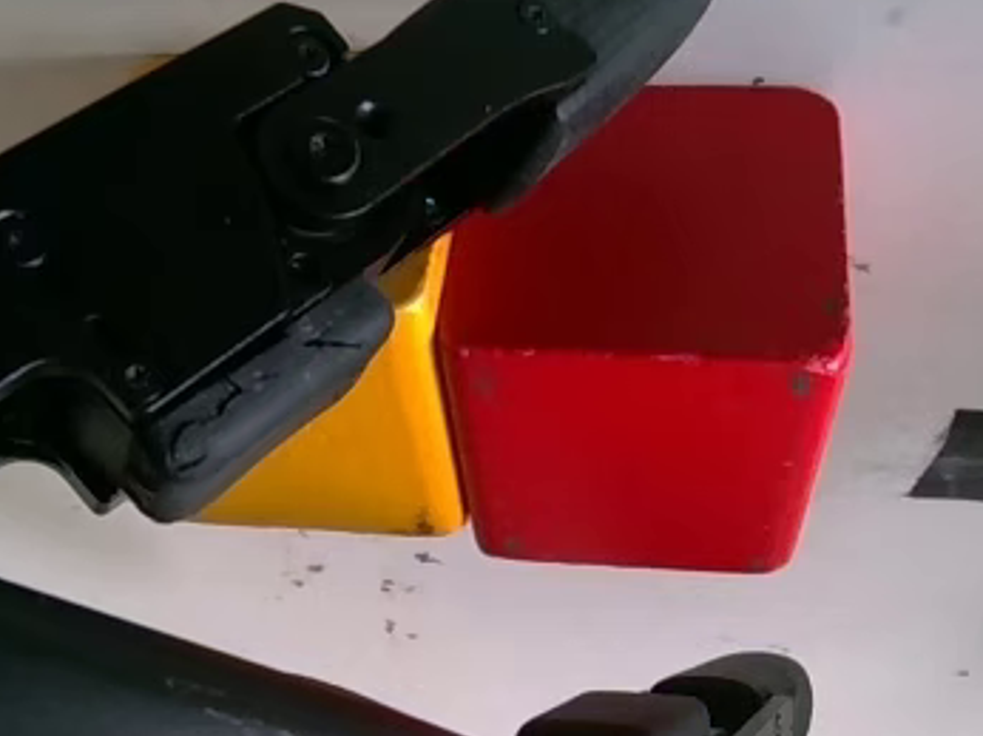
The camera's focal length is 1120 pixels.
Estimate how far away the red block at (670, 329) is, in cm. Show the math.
Physical size: about 4.7 cm
Opposite edges: (438, 329), (850, 329)
Apparent size = 850 - 438 = 412 px
Distance from the camera = focal length * physical size / apparent size = 1120 * 4.7 / 412 = 12.8 cm
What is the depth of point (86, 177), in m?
0.082
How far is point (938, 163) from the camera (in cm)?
15.7
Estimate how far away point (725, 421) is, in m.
0.134
